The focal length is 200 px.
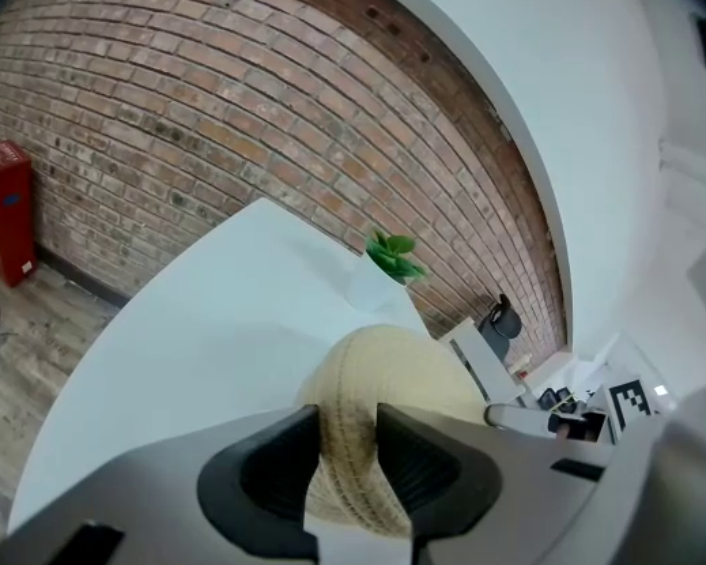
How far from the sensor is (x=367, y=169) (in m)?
0.59

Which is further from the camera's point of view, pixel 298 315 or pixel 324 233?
pixel 324 233

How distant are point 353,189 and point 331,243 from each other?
7.06 inches

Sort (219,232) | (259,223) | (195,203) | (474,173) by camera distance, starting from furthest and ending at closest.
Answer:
(474,173) → (195,203) → (259,223) → (219,232)

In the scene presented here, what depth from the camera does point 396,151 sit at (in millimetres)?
573

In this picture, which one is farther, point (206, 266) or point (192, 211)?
point (192, 211)

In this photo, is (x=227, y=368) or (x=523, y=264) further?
(x=523, y=264)

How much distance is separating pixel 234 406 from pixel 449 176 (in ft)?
2.65

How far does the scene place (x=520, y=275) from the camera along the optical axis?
37.76 inches

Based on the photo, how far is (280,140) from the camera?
19.83 inches

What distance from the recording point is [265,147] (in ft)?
1.66

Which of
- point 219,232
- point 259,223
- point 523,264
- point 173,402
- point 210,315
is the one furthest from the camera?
point 523,264

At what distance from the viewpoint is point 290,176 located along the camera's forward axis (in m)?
0.56

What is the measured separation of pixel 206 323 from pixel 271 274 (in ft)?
0.50

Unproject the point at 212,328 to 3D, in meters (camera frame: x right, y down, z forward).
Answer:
(-0.146, 0.046, 0.184)

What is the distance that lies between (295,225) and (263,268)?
0.903 ft

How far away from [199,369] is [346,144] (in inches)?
24.77

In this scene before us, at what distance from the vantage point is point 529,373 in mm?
1909

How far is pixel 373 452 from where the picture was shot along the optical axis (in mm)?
88

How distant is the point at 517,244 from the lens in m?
0.84

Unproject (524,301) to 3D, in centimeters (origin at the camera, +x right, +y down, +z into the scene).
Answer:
(109.2, 9.9, 109.5)

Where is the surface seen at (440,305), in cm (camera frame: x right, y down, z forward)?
(42.8, 10.9, 96.4)

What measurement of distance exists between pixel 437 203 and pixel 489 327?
59.3cm
